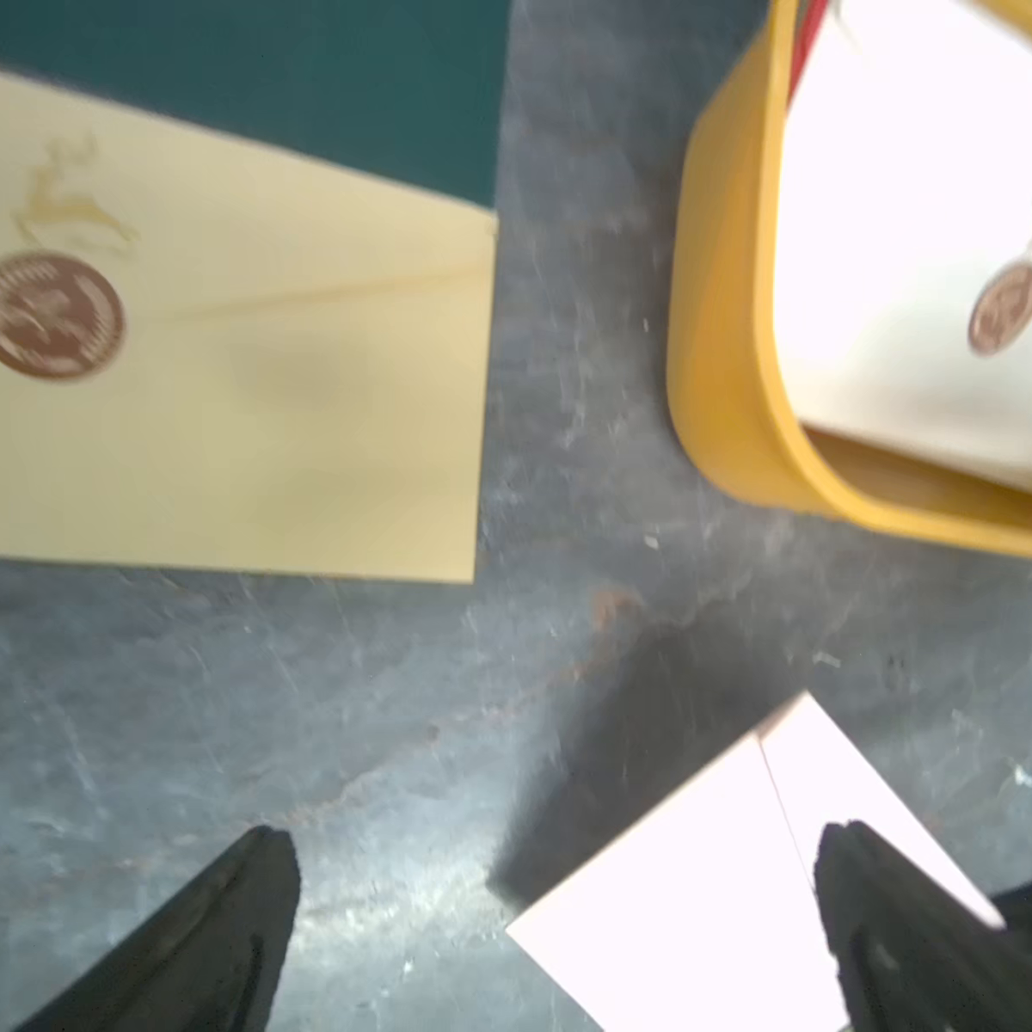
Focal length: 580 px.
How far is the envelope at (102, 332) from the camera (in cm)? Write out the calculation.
Actual size ≈ 10.9 cm
Edge pixels: (90, 560), (116, 105)
Apparent size = √((116 - 90)² + (560 - 105)²) = 456 px
Distance = focal length × actual size / apparent size = 580 × 10.9 / 456 = 13.9 cm
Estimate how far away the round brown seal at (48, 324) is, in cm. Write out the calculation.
Actual size ≈ 2.9 cm
Edge pixels: (48, 252), (48, 378)
Apparent size = 378 - 252 = 126 px
Distance = focal length × actual size / apparent size = 580 × 2.9 / 126 = 13.3 cm
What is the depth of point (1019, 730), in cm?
27.0
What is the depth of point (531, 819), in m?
0.185
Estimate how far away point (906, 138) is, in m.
0.172
